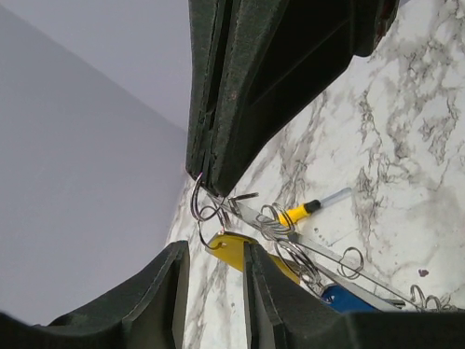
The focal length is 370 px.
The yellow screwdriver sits nineteen inches from the camera.
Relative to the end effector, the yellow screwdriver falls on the right.
